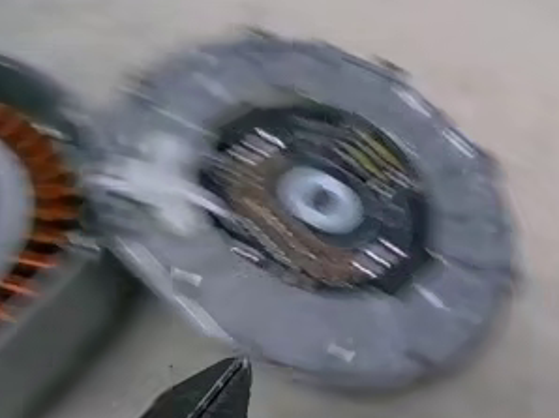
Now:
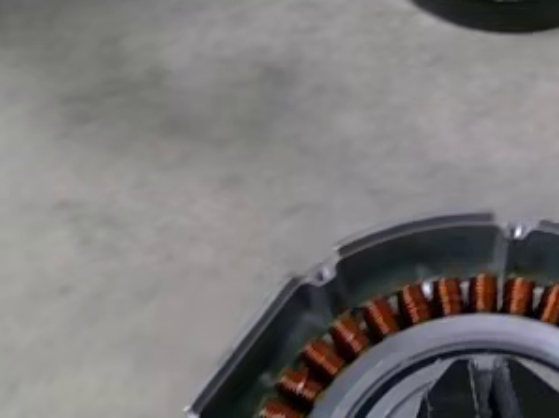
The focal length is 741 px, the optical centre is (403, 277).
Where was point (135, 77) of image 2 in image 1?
out of view
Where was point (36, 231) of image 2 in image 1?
out of view
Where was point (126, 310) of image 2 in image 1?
out of view
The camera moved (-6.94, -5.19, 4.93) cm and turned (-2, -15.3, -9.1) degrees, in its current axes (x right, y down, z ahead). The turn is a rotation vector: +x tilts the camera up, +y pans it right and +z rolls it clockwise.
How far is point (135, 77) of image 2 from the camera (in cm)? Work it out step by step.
In image 1: out of view, so can't triangulate
Depth by eye ≈ 19.1 cm
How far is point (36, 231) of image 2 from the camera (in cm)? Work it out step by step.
In image 1: out of view, so can't triangulate
Depth by eye ≈ 16.6 cm
